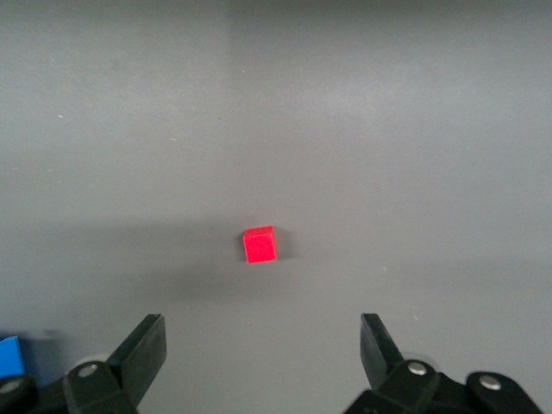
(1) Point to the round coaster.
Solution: Round coaster not found.
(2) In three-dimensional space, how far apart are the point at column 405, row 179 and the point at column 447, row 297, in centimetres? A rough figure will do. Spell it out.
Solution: Eighteen centimetres.
